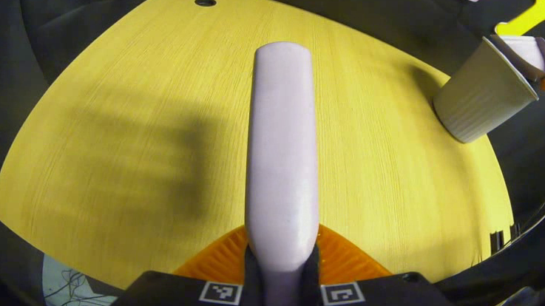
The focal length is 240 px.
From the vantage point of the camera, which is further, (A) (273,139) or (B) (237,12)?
(B) (237,12)

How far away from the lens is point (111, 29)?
327mm

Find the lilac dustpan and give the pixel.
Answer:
(534, 53)

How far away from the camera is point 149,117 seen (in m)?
0.282

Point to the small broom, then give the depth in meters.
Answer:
(283, 143), 0.120 meters

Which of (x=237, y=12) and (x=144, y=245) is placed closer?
(x=144, y=245)

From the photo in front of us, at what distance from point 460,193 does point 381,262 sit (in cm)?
28.1

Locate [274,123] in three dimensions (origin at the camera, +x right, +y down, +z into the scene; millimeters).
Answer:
(1, -17, 123)

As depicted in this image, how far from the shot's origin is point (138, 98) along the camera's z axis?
0.288m

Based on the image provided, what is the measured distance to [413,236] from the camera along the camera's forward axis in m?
0.308

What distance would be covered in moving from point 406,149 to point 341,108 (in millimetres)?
157

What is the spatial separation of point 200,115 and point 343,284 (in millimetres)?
286

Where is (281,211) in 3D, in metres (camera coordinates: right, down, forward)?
(0.004, 0.032, 0.112)

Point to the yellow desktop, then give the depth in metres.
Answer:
(125, 106), 0.277 metres

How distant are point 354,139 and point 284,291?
313 mm

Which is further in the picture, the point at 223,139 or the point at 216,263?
the point at 223,139

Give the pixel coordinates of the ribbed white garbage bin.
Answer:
[483, 95]

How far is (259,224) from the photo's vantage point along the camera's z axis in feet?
0.366

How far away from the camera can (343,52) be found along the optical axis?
0.494 metres

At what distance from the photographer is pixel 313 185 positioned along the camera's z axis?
11.9 cm

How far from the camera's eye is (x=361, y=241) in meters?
0.285
